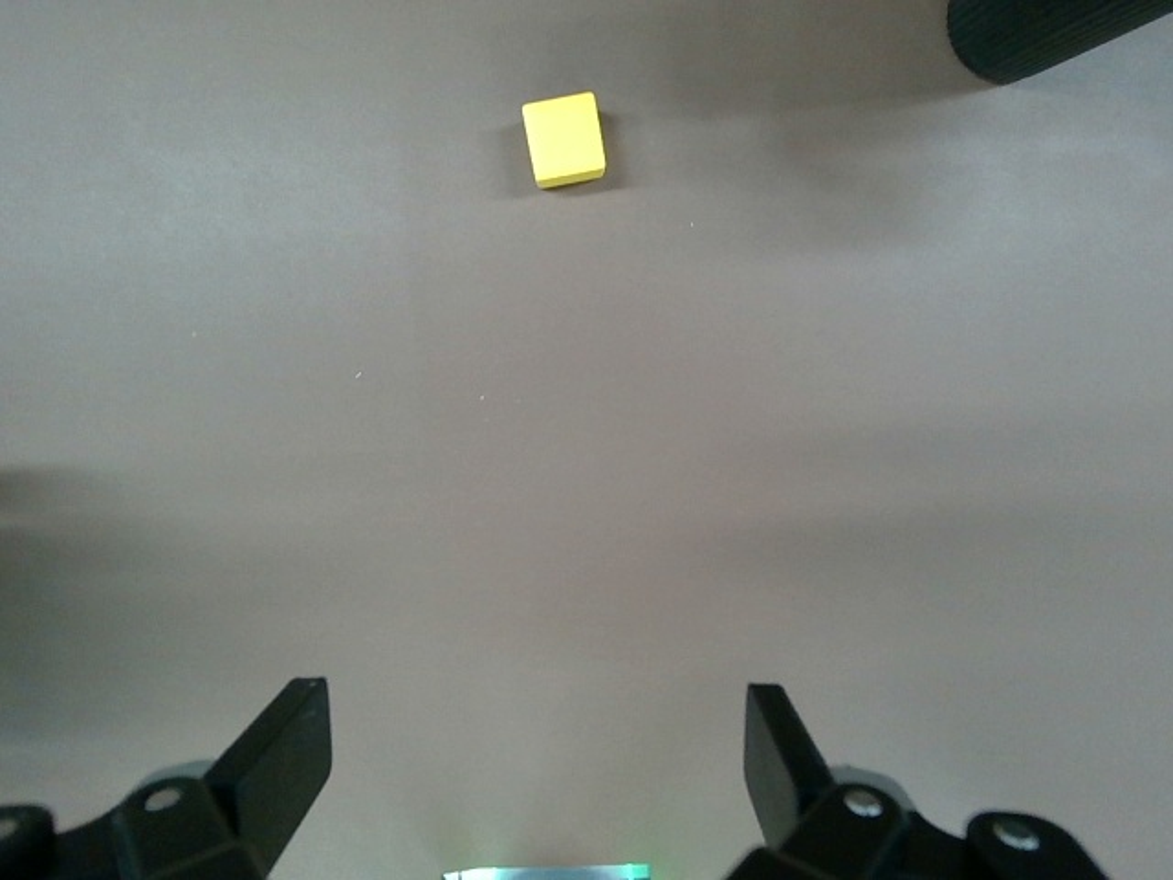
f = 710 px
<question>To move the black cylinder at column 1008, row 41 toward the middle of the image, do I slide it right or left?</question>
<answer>left</answer>
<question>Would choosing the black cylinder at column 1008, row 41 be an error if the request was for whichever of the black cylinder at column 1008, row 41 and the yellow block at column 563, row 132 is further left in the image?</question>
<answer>yes</answer>
